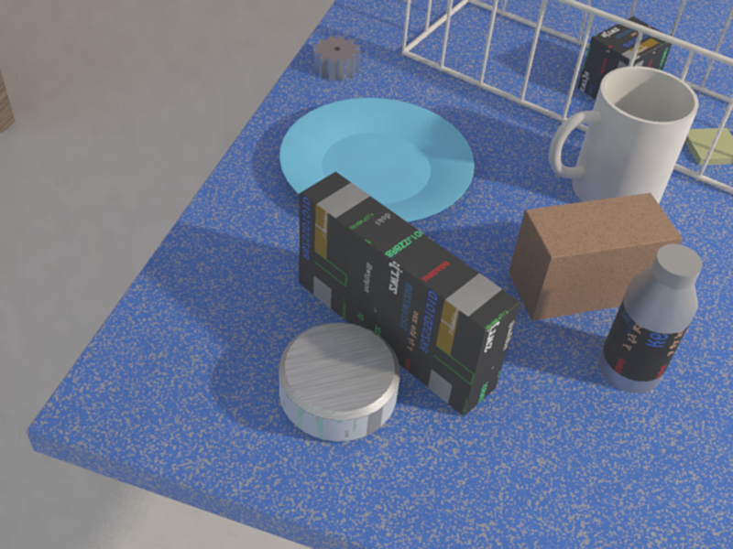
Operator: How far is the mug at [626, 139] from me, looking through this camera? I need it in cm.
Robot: The distance between the lens and the mug at [626, 139] is 73.7 cm.
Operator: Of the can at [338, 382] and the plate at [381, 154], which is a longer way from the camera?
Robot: Between the plate at [381, 154] and the can at [338, 382], the one that lies farther from the camera is the plate.
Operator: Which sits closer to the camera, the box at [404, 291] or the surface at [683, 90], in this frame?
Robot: Comparing how far the box at [404, 291] and the surface at [683, 90] are from the camera, the nearer is the box at [404, 291].
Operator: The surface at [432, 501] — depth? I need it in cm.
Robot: The distance from the camera to the surface at [432, 501] is 59.2 cm.
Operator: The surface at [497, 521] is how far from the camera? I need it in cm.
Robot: From the viewpoint of this photo, the surface at [497, 521] is 58.5 cm away.
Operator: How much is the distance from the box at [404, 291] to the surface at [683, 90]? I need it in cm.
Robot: The estimated distance from the surface at [683, 90] to the box at [404, 291] is 33.4 cm.
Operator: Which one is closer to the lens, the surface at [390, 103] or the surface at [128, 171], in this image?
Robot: From the camera's viewpoint, the closer of the surface at [390, 103] and the surface at [128, 171] is the surface at [390, 103].
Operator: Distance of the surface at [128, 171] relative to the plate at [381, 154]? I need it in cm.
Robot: The distance from the plate at [381, 154] to the surface at [128, 171] is 116.5 cm.
